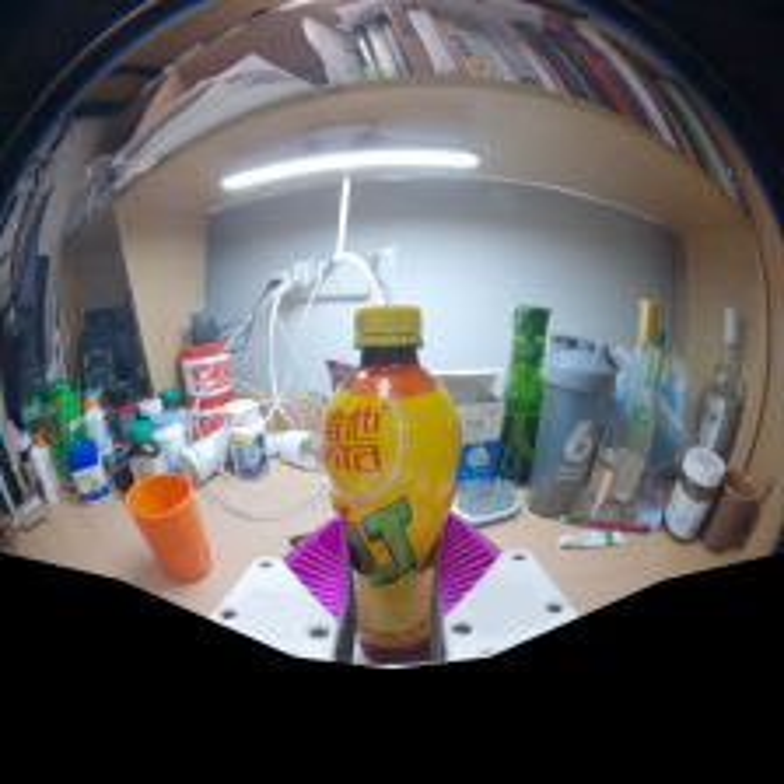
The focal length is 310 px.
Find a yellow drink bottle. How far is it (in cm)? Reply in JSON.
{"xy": [390, 428], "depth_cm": 9.1}
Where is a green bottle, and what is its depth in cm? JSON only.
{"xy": [523, 379], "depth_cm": 37.8}
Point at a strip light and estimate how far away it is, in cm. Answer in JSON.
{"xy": [362, 159], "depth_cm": 26.3}
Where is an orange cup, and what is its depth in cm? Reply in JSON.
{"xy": [176, 544], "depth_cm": 18.7}
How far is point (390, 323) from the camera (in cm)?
9.8
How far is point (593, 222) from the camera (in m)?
0.46
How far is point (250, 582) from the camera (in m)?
0.08
